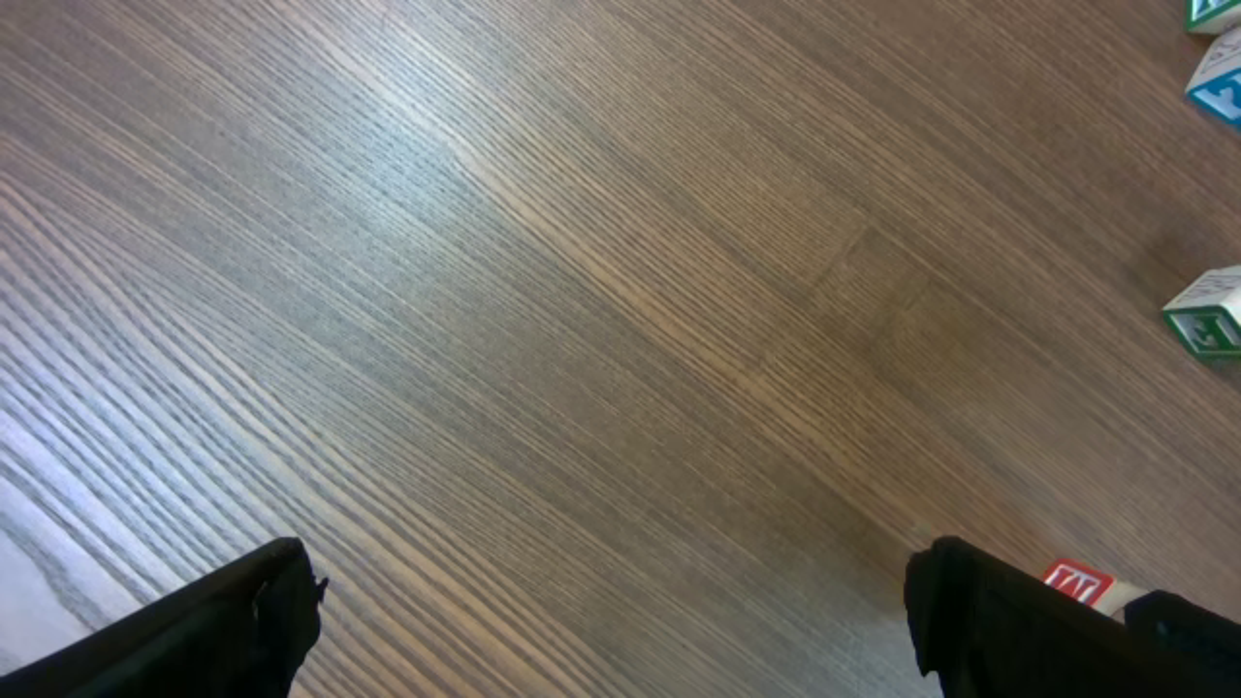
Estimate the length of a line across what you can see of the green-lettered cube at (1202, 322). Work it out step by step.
Real span ≈ 3.7 cm
Edge pixels: (1202, 276), (1202, 357)
Span in pixels = 357 − 276 = 81 px
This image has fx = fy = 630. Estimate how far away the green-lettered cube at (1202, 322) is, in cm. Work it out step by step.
Distance = focal length × real span ÷ span in pixels = 630 × 3.7 ÷ 81 = 28.8 cm
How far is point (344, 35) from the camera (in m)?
0.270
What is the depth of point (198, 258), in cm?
26.3
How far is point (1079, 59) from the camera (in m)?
0.294
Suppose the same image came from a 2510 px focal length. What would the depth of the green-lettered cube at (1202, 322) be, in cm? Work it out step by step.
Distance = focal length × real span ÷ span in pixels = 2510 × 3.7 ÷ 81 = 114.7 cm
